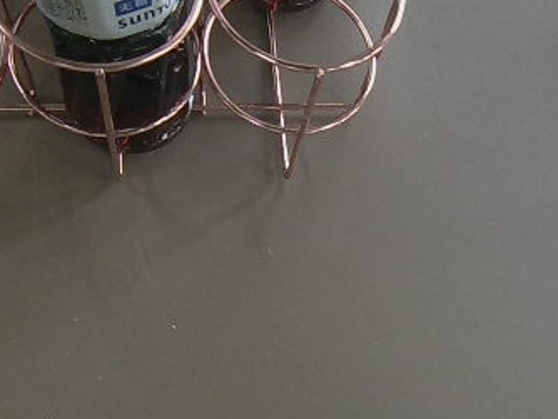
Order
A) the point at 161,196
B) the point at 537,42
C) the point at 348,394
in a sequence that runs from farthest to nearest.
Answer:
the point at 537,42 > the point at 161,196 > the point at 348,394

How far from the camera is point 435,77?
471 mm

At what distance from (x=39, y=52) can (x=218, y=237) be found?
138mm

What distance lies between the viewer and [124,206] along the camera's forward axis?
1.370 feet

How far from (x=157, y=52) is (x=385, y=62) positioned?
189 mm

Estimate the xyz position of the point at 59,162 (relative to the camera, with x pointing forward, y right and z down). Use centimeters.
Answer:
(42.2, -11.3, -2.4)

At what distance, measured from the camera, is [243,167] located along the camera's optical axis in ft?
1.424

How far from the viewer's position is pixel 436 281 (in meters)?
0.424

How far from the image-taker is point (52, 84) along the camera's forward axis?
0.435 meters

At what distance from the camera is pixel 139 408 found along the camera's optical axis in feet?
1.253

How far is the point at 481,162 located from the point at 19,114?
257mm

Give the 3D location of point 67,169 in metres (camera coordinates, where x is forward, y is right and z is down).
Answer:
(0.421, -0.109, -0.020)

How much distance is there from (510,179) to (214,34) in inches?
7.54

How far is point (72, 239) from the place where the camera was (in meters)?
0.408

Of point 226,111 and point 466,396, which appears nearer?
point 466,396

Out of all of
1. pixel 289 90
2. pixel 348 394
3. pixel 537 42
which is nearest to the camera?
pixel 348 394

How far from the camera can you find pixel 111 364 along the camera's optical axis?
15.26 inches

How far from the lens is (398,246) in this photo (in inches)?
16.89

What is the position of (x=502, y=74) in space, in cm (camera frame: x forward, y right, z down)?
(47.8, 13.8, -8.4)

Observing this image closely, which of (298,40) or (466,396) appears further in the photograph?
(298,40)

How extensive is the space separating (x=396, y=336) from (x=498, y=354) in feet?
0.193

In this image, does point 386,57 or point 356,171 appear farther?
point 386,57

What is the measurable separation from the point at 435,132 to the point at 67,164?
20.6cm
